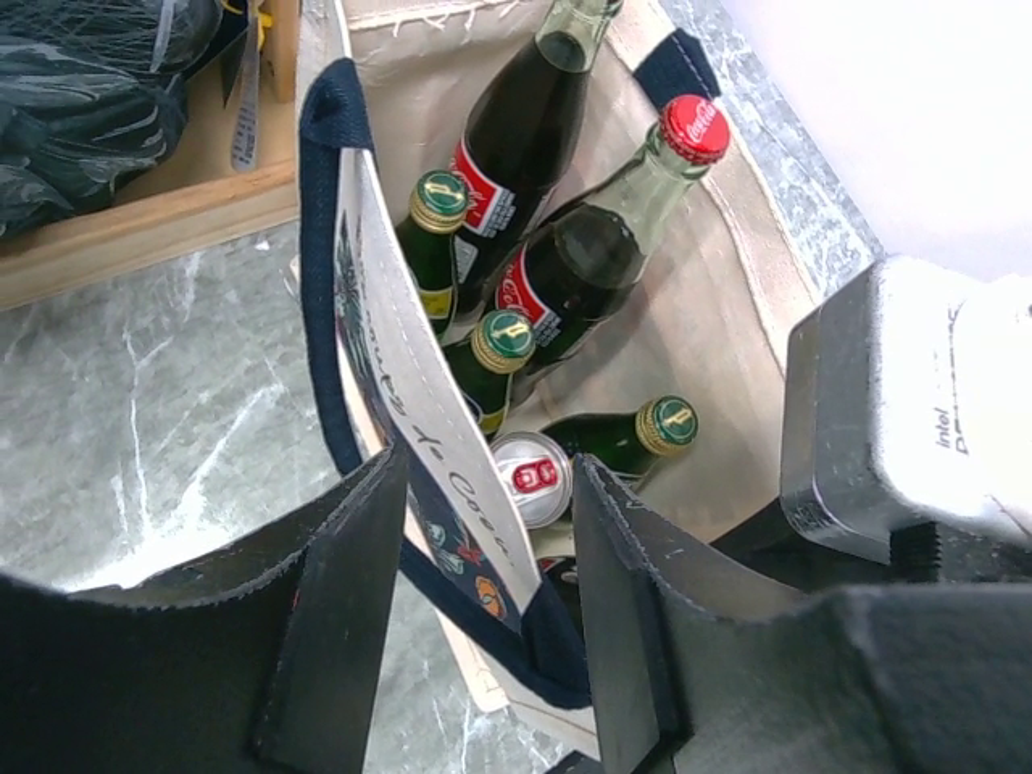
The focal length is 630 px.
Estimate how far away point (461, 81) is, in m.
0.331
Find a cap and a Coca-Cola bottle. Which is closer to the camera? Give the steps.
Cap: at (694, 124), depth ≈ 22.9 cm
Coca-Cola bottle: at (518, 144), depth ≈ 31.6 cm
Comparison: 22.9 < 31.6
Closer to the camera: cap
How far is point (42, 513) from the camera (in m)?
0.366
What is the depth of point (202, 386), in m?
0.417
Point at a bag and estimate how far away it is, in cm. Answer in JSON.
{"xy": [700, 334], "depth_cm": 32.5}
